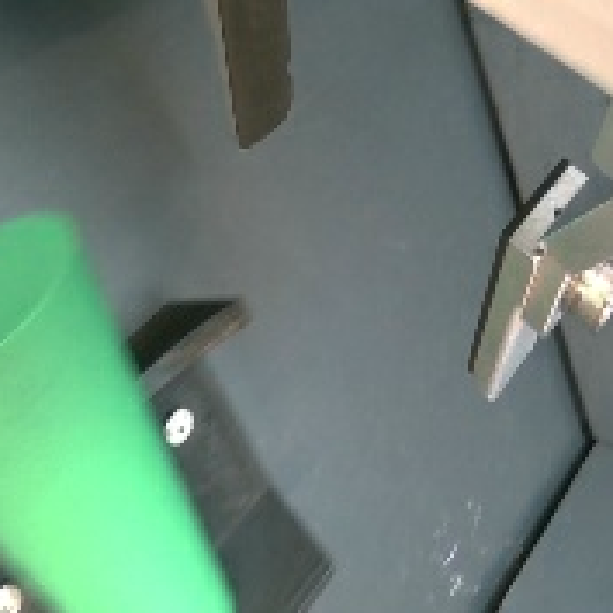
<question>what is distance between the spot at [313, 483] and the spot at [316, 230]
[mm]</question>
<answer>about 93 mm</answer>
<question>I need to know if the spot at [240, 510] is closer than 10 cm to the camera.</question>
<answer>no</answer>
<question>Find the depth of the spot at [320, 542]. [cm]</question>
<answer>about 26.7 cm</answer>
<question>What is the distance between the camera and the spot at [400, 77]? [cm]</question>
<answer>about 29.3 cm</answer>
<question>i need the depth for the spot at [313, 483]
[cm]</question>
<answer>about 26.5 cm</answer>
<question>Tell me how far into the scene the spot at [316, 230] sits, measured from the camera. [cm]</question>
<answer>about 26.6 cm</answer>
